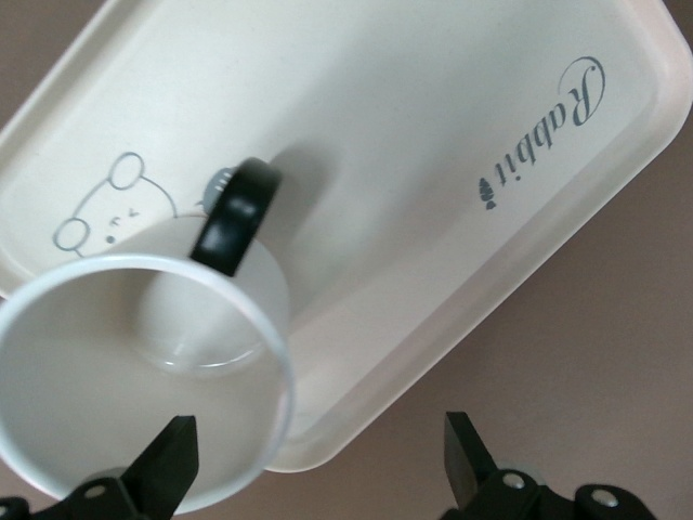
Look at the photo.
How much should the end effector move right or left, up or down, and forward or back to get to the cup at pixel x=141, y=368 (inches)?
3.5 inches left, 0.4 inches up, 1.4 inches forward
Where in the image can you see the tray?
x=455, y=314
